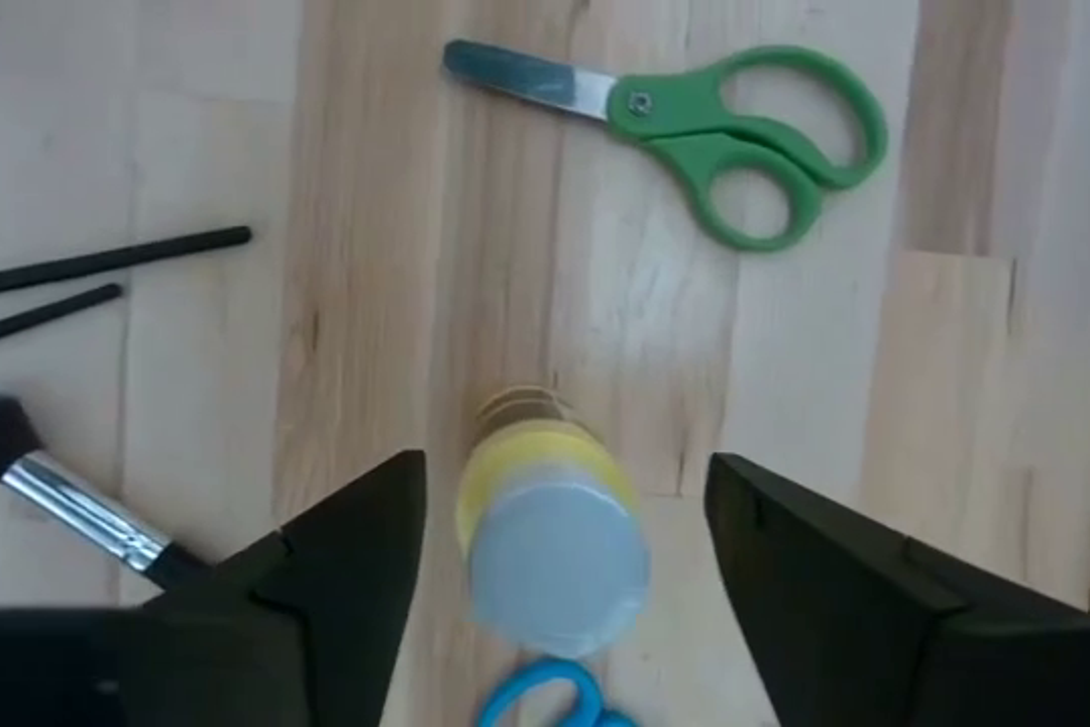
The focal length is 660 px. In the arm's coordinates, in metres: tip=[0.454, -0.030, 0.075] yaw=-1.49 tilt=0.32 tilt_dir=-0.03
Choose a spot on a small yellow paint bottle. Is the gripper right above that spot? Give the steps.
Small yellow paint bottle: at (554, 530)
Spot straight below the gripper: (570, 476)
Offset right in the image ~ -0.004 m
Offset up in the image ~ -0.004 m
Image right, in the arm's axes = (cos(yaw), sin(yaw)) = (cos(-1.49), sin(-1.49)) = (0.081, -0.997)
Image up, in the arm's axes = (-sin(yaw), cos(yaw)) = (0.997, 0.081)
Move = offset right * image right + offset up * image up = -0.004 * (0.081, -0.997) + (-0.004) * (0.997, 0.081) = (-0.004, 0.004) m
New position = tip + move = (0.454, -0.030) + (-0.004, 0.004) = (0.450, -0.026) m
Distance to move = sqrt((-0.004)**2 + 0.004**2) = 0.006 m
Lined up (within 0.02 m)? 0.006 < 0.02, so yes
